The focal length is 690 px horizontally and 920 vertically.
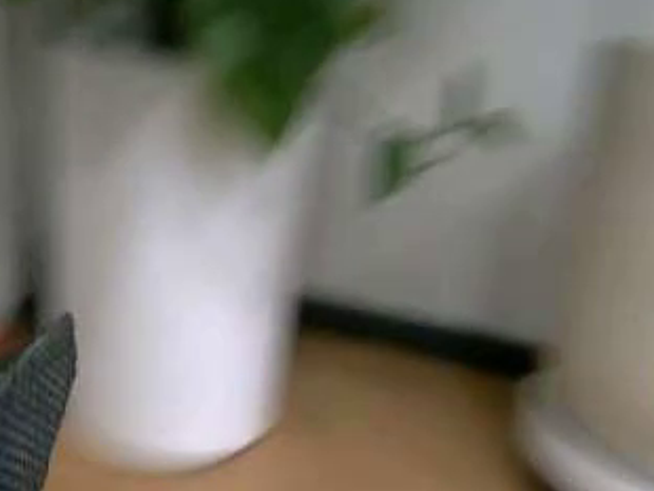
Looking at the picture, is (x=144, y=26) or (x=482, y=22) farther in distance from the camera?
(x=482, y=22)

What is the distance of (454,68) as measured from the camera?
51.62 inches

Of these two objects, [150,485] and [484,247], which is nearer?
[150,485]

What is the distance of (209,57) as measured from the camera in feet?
2.484

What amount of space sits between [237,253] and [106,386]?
0.726ft

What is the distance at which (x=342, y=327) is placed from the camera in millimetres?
1383

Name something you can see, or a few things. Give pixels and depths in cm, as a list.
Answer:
- white plant pot (165, 277): 86.2 cm

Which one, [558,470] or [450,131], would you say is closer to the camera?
[558,470]

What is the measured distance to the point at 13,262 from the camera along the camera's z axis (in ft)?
3.977

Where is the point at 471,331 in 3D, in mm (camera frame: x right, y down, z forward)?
(290, 134, 1395)

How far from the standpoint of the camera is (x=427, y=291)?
1388 mm

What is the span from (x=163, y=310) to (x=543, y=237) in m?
0.796

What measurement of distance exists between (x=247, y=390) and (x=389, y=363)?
0.400 m

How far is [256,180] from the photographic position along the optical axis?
881 mm

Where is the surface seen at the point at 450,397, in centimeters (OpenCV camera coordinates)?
(22.1, 20.7, 123.4)

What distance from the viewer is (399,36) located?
1.294 metres

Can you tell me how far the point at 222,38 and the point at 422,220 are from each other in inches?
27.73

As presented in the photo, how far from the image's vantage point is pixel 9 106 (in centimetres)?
112.1
